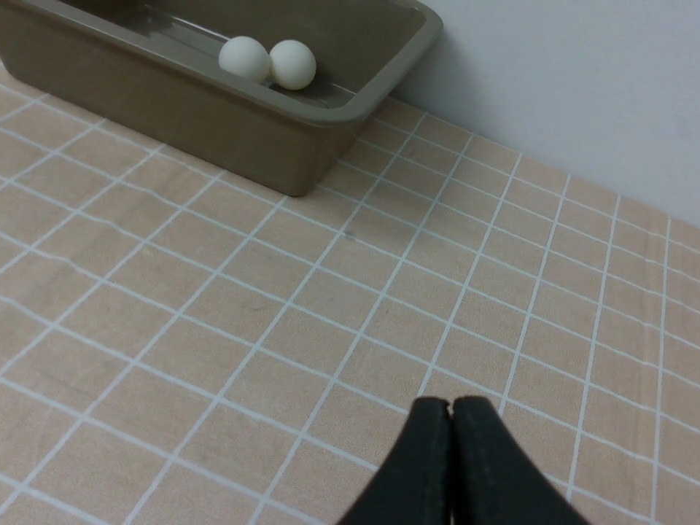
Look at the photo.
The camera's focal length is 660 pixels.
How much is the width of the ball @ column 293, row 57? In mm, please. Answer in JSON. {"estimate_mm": 38}
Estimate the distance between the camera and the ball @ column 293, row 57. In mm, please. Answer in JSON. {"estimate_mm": 555}
